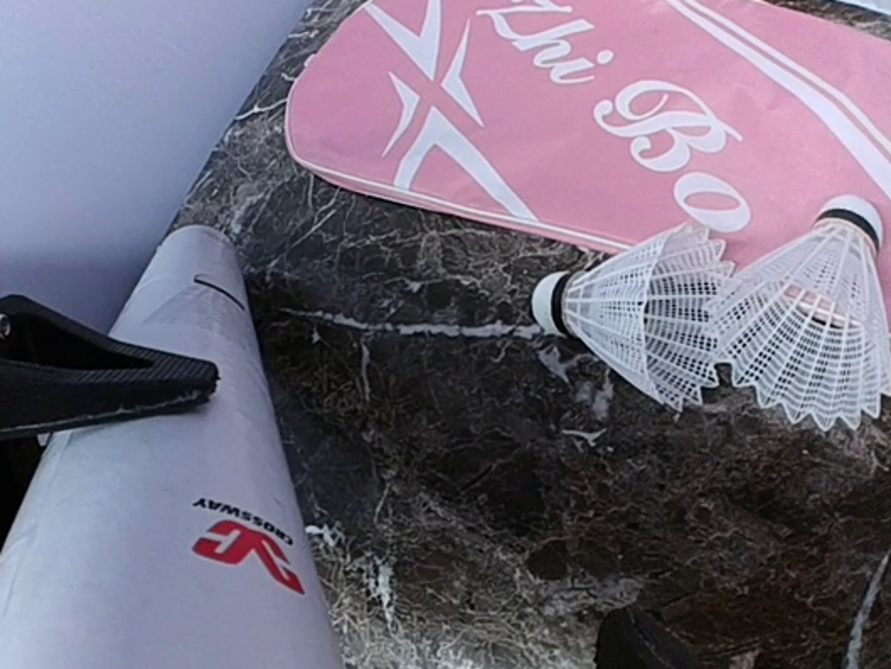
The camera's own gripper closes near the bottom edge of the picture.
How far would my fingertips travel in a straight line to get to the shuttlecock seen at x=800, y=322?
1: 4.5 cm
2: 17.2 cm
3: 33.4 cm
4: 8.8 cm
Answer:
2: 17.2 cm
Tell me whether the pink cover seen at x=580, y=103 is above or below the gripper axis in the wrist view, and how far.
1: down by 8.6 cm
2: up by 8.6 cm
Answer:
2: up by 8.6 cm
Is the pink cover seen at x=580, y=103 right of the gripper or left of it?
1: right
2: left
Answer:
1: right
Give the along-axis distance from the fingertip plane to the pink cover seen at x=580, y=103.
1: 24.1 cm
2: 12.4 cm
3: 47.0 cm
Answer:
1: 24.1 cm
